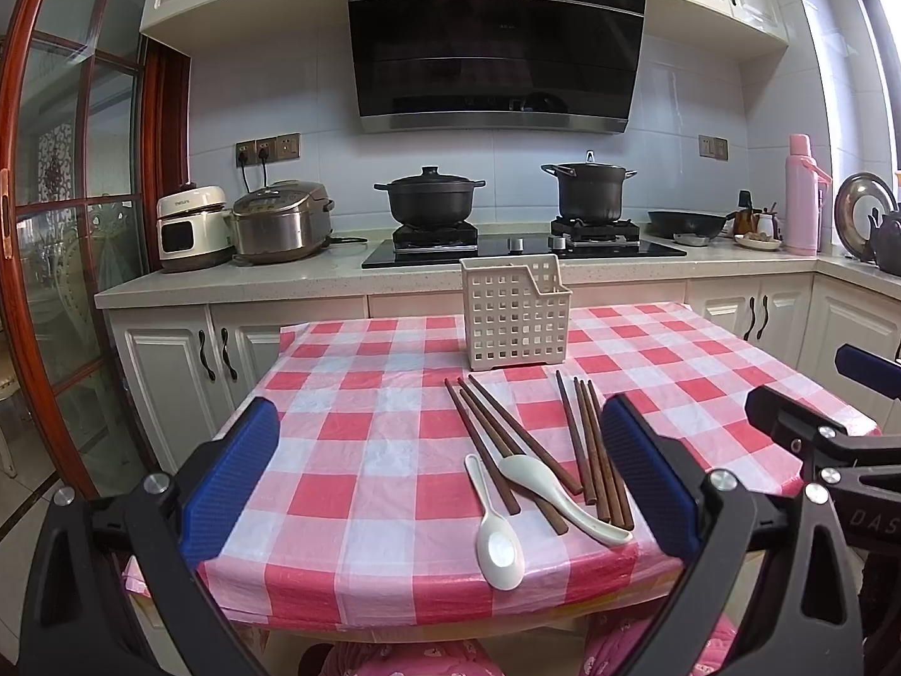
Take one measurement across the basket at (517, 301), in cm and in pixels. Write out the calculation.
Actual size ≈ 14.6 cm
Edge pixels: (464, 315), (569, 308)
Apparent size = sqrt((569 - 464)^2 + (315 - 308)^2) = 105 px
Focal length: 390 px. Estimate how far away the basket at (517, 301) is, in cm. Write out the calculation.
Distance = focal length * actual size / apparent size = 390 * 14.6 / 105 = 54.2 cm
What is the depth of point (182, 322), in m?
0.787
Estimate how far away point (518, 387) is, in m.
0.483
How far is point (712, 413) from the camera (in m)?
0.363
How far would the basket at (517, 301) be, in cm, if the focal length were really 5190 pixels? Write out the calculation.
Distance = focal length * actual size / apparent size = 5190 * 14.6 / 105 = 721.7 cm
